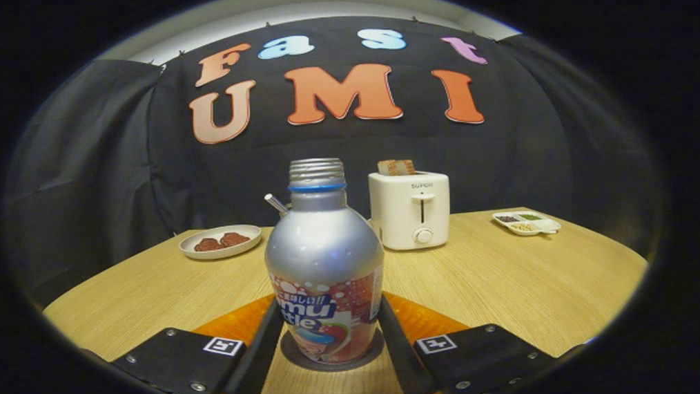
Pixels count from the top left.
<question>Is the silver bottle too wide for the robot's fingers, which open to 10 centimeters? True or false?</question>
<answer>false</answer>
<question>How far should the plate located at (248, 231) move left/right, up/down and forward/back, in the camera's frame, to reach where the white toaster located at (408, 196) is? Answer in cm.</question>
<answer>34.5 centimeters right, 8.2 centimeters up, 21.5 centimeters back</answer>
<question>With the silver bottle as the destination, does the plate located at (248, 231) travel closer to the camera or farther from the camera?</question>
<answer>closer</answer>
